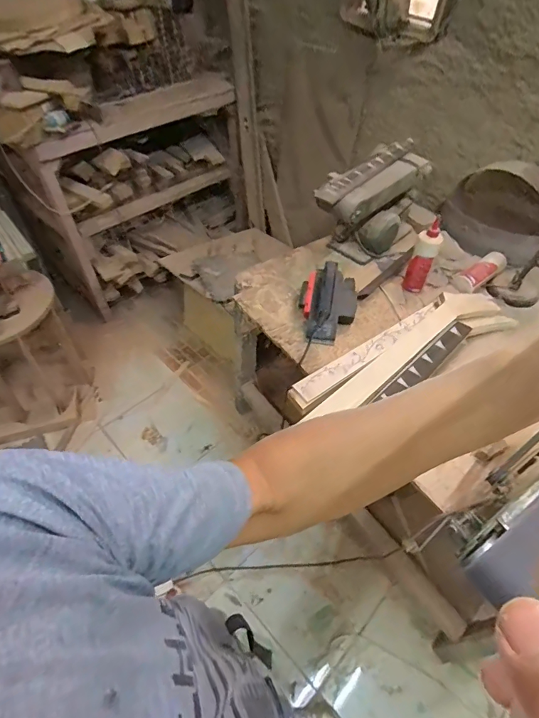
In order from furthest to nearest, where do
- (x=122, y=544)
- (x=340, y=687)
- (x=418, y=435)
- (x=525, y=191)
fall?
(x=525, y=191) > (x=340, y=687) > (x=418, y=435) > (x=122, y=544)

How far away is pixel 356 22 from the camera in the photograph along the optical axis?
1.497 meters

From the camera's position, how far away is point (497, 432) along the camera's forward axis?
0.954 ft

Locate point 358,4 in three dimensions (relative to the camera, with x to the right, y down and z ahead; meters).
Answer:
(0.315, -1.262, 1.423)

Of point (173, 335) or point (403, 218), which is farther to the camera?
point (173, 335)

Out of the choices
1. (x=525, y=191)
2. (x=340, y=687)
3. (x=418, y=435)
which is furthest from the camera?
(x=525, y=191)

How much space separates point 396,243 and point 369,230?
0.196m

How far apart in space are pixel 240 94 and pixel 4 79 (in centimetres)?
100.2

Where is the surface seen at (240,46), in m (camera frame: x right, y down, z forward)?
(-0.126, -1.369, 1.751)

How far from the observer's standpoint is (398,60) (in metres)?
1.387

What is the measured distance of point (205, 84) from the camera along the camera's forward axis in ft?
5.746

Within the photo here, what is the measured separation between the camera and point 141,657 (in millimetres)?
209

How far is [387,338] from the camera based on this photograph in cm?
101.4

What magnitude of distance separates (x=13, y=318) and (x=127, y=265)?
0.616 m

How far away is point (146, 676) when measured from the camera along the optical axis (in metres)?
0.206

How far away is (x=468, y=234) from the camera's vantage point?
1332 mm

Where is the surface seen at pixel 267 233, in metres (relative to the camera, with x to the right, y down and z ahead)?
(-0.010, -0.714, 2.273)

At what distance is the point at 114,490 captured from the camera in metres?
0.256

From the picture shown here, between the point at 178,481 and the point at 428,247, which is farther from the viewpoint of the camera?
the point at 428,247

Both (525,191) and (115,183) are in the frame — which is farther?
(115,183)

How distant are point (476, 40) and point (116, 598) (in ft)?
5.588

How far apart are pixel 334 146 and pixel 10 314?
1.631 m

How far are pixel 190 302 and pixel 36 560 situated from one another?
187.3cm
